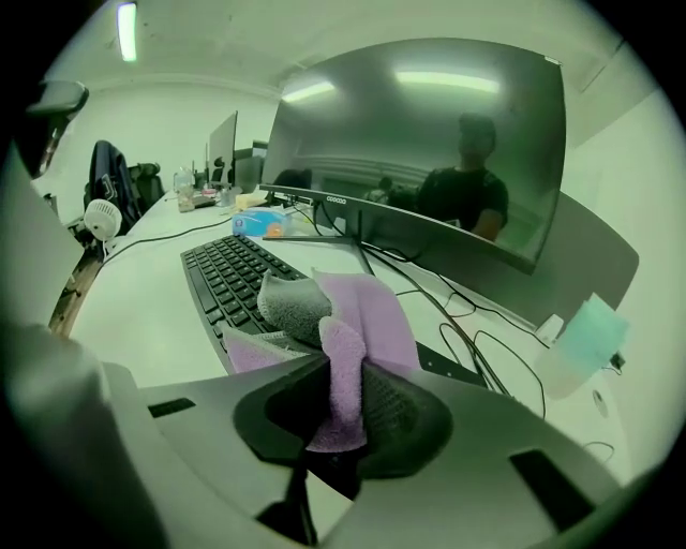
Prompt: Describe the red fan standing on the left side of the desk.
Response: The fan on the left side of the desk is white, not red.

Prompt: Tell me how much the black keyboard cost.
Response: The photo doesn't show what the keyboard cost, so I can't tell.

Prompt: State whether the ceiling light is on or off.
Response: On

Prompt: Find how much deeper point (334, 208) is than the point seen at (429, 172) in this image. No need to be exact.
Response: around 26 cm

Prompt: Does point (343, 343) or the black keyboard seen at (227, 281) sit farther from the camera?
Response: the black keyboard seen at (227, 281)

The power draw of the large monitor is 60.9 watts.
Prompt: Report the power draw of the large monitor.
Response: The large monitor draws 60.9 watts.

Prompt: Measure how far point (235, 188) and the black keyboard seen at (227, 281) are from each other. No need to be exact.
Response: around 86 cm

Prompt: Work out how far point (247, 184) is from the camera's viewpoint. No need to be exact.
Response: around 76 cm

